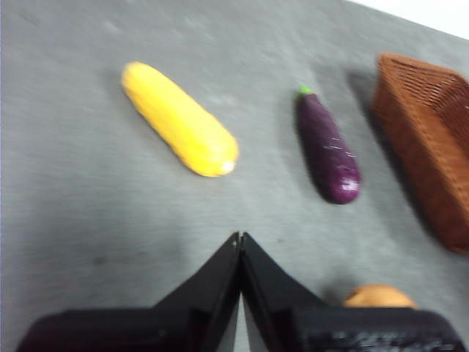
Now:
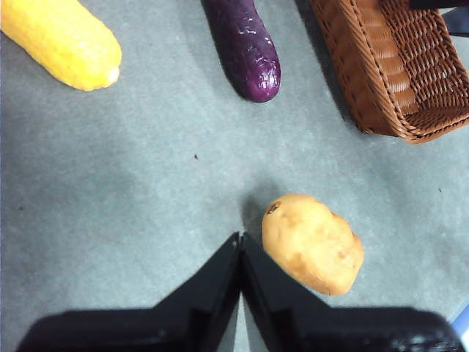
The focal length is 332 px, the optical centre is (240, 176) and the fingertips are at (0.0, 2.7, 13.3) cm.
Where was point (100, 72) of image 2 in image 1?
[220, 161]
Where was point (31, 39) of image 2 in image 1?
[176, 137]
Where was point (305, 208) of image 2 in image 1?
[387, 296]
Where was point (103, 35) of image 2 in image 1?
[226, 138]
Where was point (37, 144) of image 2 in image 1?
[164, 209]
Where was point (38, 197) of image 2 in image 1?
[156, 248]
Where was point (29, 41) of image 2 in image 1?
[174, 138]
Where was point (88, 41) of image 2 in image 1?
[215, 140]
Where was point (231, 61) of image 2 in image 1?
[316, 169]
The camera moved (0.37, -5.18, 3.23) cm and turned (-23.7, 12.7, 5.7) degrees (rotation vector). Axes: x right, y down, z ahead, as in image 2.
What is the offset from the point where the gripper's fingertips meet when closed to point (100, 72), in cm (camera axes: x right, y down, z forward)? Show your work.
In image 1: (220, 161)
Lens distortion: small
Without the rotation = (220, 161) rotated by (23.7, -12.7, -5.7) degrees = (127, 14)
Parallax in y = 14 - 72 = -58 px
Pixels from centre = 14 - 176 = -162 px
Depth = (focal length * move down - pixels from centre * move ahead) / parallax = (332 * (-5.18) - (-162) * 3.23) / (-58) = (-1719.76 - (-523.26)) / (-58) = -1196.5 / (-58) = 20.6 cm
Right of the camera = (x - centre x) * depth / focal length = (100 - 240) * 20.6 / 332 = -8.7 cm
Down from the camera = (y - centre y) * depth / focal length = (72 - 176) * 20.6 / 332 = -6.5 cm
Offset = (right, down, depth) - fingertips = (-8.7, -6.5, 20.6) - (0.0, 2.7, 13.3) = (-8.7, -9.2, 7.3) cm
Between the fingers? no
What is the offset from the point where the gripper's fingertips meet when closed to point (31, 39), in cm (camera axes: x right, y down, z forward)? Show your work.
In image 1: (176, 137)
Lens distortion: small
Without the rotation = (176, 137) rotated by (23.7, -12.7, -5.7) degrees = (64, -16)
Parallax in y = -16 - 39 = -55 px
Pixels from centre = -16 - 176 = -192 px
Depth = (focal length * move down - pixels from centre * move ahead) / parallax = (332 * (-5.18) - (-192) * 3.23) / (-55) = (-1719.76 - (-620.16)) / (-55) = -1099.6 / (-55) = 20.0 cm
Right of the camera = (x - centre x) * depth / focal length = (31 - 240) * 20.0 / 332 = -12.6 cm
Down from the camera = (y - centre y) * depth / focal length = (39 - 176) * 20.0 / 332 = -8.3 cm
Offset = (right, down, depth) - fingertips = (-12.6, -8.3, 20.0) - (0.0, 2.7, 13.3) = (-12.6, -11.0, 6.7) cm
Between the fingers? no
